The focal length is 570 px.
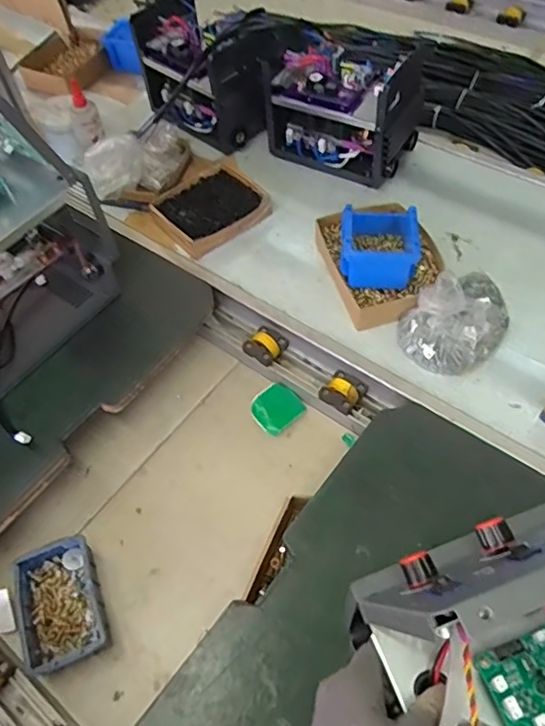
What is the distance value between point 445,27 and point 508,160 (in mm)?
613

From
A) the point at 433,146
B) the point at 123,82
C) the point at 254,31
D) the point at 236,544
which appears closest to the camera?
the point at 236,544

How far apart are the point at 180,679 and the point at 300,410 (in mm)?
405

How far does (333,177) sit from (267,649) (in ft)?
2.711

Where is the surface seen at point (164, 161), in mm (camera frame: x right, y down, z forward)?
(-202, -378, 1064)

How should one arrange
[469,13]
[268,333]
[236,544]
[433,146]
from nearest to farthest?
1. [236,544]
2. [268,333]
3. [433,146]
4. [469,13]

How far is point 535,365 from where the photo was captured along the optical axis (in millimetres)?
806

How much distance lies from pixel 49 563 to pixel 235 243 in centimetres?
58.3

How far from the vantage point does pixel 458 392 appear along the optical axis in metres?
0.787

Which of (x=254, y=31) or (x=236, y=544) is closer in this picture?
(x=236, y=544)

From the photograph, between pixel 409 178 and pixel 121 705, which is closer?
pixel 121 705

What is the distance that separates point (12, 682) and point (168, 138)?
0.885 metres

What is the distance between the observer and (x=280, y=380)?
0.900 m

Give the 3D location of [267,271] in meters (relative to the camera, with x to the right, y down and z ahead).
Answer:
(-0.009, -0.156, 0.962)

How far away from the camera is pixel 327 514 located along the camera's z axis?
2.248ft

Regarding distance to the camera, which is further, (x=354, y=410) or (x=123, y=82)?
(x=123, y=82)

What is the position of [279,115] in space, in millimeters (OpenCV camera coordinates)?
(13, -463, 1062)

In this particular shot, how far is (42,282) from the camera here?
3.080ft

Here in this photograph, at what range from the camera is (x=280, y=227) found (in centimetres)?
100.7

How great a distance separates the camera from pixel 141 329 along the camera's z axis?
0.897 meters

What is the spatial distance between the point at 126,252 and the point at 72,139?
0.280 meters

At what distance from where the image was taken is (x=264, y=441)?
2.824 feet

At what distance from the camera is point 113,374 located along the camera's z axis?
2.800ft
